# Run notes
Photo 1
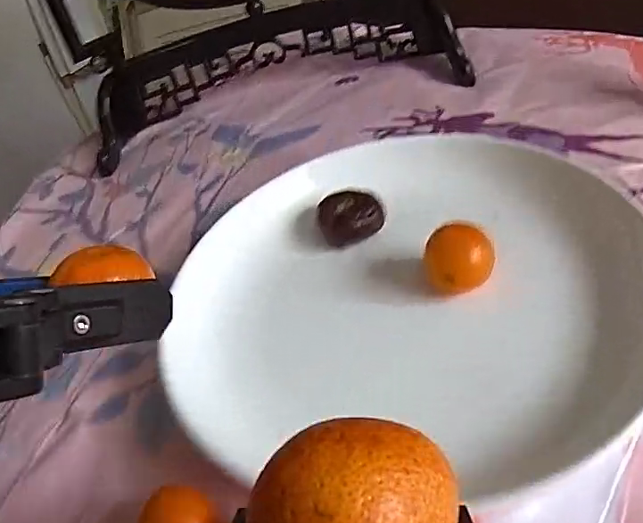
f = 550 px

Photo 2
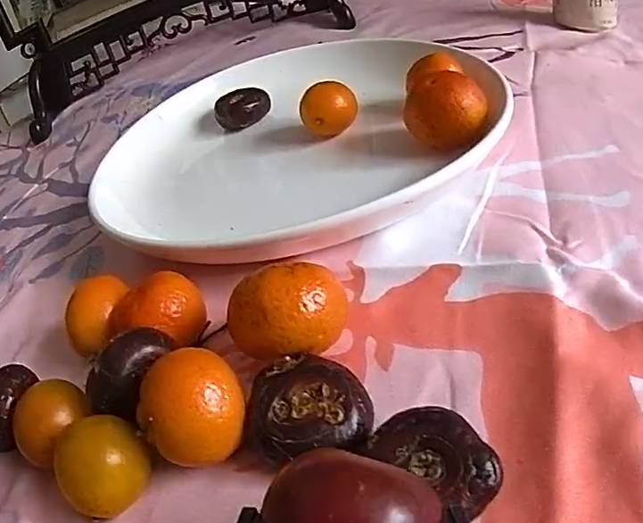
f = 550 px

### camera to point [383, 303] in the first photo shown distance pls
11.1 inches.

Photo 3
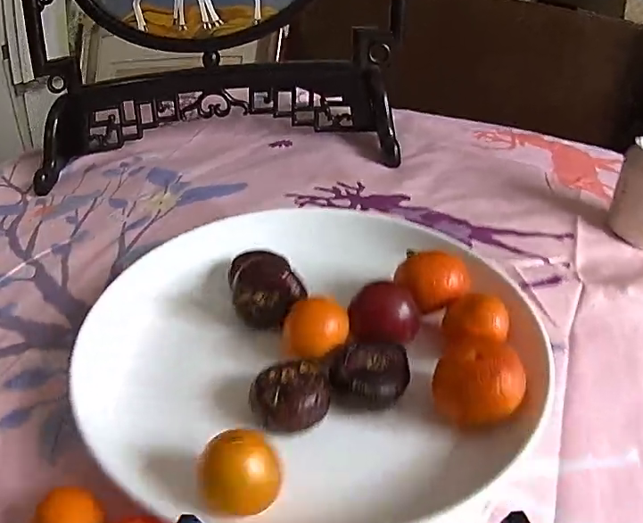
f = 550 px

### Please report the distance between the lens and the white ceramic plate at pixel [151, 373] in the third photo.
11.5 inches.

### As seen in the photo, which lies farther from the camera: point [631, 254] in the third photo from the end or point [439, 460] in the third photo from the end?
Point [631, 254] in the third photo from the end.

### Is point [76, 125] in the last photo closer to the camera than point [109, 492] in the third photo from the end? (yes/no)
No.

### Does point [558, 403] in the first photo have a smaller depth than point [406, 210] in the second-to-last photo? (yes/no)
Yes.

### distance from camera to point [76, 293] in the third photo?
14.7 inches.

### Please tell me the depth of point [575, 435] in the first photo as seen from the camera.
7.3 inches.

